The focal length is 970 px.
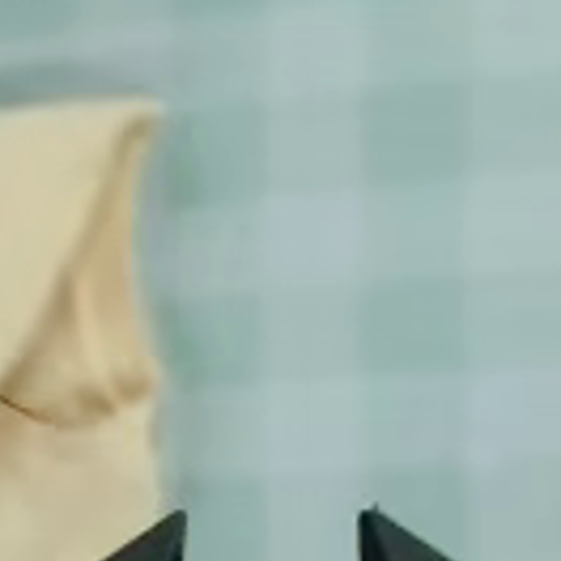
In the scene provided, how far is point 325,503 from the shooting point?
1.260ft

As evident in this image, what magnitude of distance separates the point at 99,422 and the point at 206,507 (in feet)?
0.18

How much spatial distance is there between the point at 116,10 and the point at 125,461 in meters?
0.18

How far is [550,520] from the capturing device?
1.208ft

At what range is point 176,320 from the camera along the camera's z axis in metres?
0.40

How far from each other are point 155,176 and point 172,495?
0.13 m

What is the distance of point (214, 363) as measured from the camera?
0.40 metres

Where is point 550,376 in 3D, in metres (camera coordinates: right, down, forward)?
(0.102, 0.036, 0.370)

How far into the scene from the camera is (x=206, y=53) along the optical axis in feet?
1.29

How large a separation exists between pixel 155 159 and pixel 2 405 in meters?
0.12

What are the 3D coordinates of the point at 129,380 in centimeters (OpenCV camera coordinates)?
(-6.2, 4.1, 39.4)

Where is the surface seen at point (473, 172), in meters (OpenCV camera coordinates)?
(0.073, -0.041, 0.374)

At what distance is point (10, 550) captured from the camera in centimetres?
40.2

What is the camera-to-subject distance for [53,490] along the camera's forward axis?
0.40 metres

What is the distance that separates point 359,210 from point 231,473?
0.386 ft

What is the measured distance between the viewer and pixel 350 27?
38.1 centimetres

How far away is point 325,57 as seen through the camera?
0.38 meters

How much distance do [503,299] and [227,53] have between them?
145 mm
